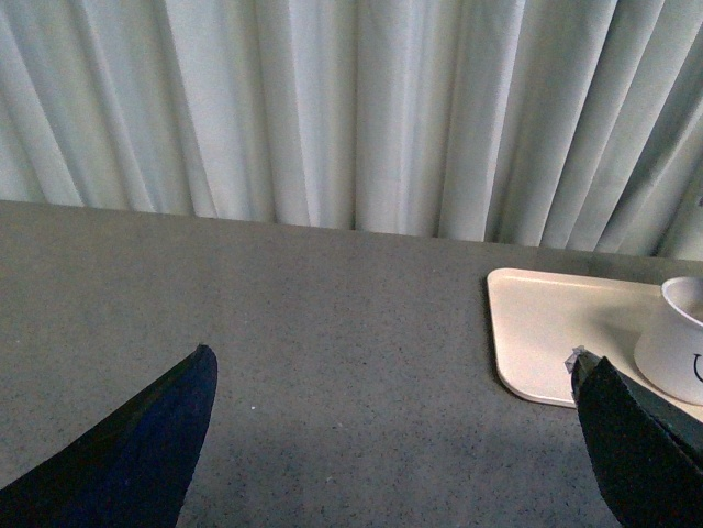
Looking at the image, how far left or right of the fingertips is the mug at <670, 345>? Right by 11.2 inches
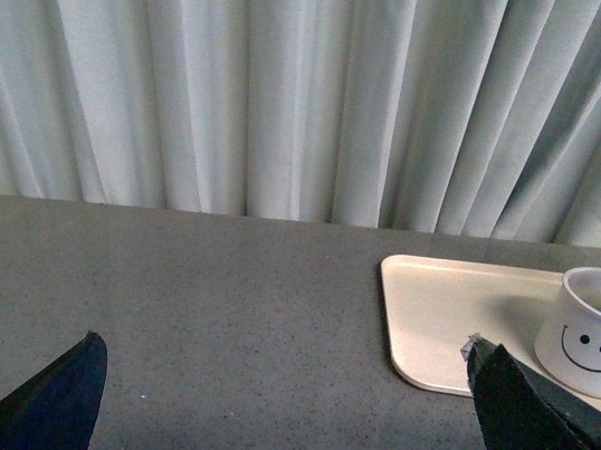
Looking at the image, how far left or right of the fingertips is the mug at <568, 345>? Right by 11.2 inches
